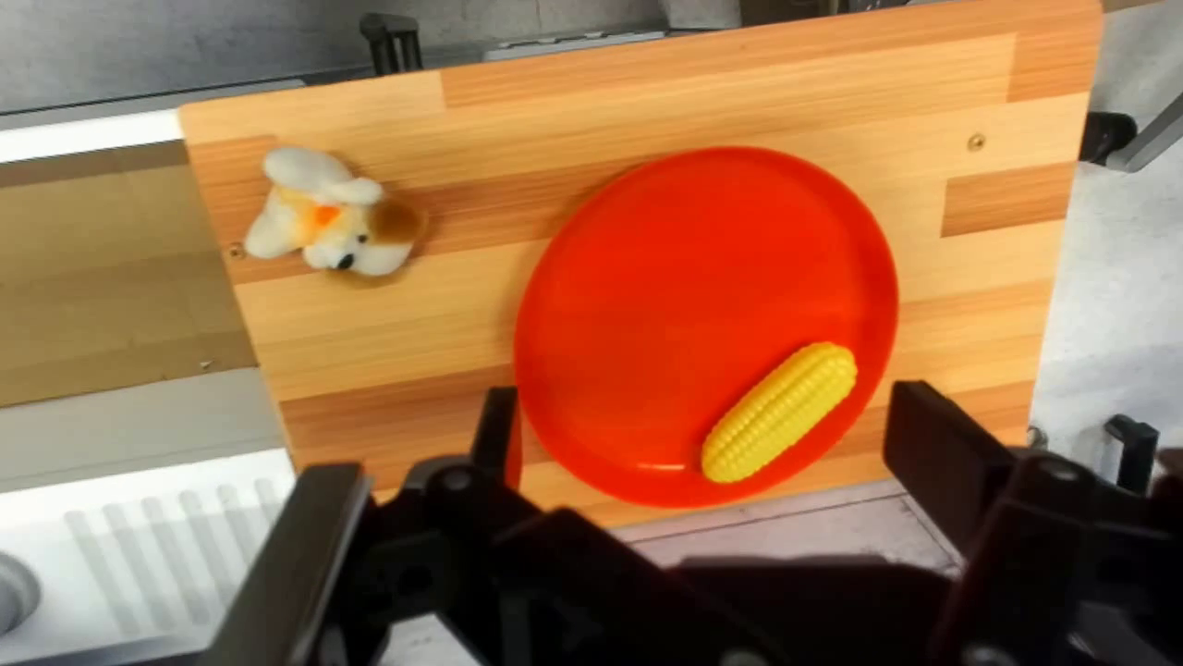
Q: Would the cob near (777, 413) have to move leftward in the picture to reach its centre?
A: Yes
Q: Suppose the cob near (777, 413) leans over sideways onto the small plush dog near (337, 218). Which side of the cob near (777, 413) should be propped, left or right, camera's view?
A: Left
